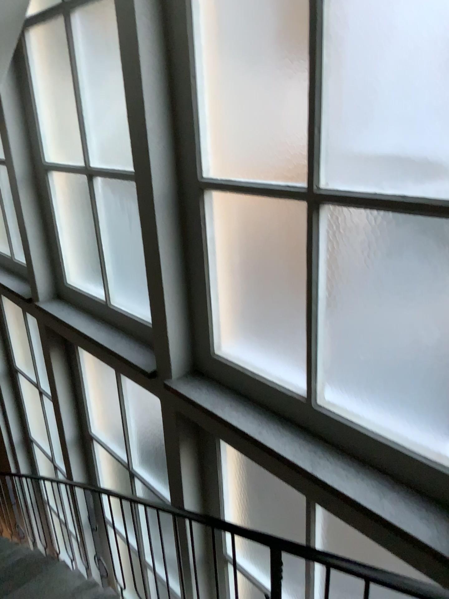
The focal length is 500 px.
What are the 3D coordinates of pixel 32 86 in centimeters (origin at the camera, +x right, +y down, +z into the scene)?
(-126, -136, 329)

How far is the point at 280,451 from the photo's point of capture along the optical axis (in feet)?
6.38

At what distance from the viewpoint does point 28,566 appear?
4.50 metres

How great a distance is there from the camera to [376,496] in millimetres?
1710

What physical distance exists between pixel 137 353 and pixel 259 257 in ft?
3.88

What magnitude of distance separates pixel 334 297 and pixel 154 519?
160 centimetres

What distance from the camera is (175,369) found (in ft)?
8.10

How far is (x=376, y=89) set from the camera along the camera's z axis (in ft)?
4.79

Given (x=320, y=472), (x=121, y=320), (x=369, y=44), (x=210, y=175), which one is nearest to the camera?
(x=369, y=44)

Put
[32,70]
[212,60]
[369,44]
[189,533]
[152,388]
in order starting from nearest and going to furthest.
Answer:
[369,44] < [212,60] < [189,533] < [152,388] < [32,70]

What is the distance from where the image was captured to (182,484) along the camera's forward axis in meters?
2.78

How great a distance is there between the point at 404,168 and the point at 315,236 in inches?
16.0

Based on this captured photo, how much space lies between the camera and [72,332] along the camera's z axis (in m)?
3.33

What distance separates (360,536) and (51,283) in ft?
9.02

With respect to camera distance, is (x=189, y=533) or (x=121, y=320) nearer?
(x=189, y=533)

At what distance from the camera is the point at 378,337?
5.50 ft

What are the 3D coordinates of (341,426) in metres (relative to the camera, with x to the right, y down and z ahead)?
(0.45, 0.51, 1.89)

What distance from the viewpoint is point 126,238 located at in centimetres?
283

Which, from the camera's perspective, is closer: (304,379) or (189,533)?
(304,379)

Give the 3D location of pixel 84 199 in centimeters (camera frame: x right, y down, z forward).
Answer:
(-94, -63, 334)

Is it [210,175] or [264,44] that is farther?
[210,175]

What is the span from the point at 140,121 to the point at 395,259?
4.07ft

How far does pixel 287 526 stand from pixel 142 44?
220 centimetres
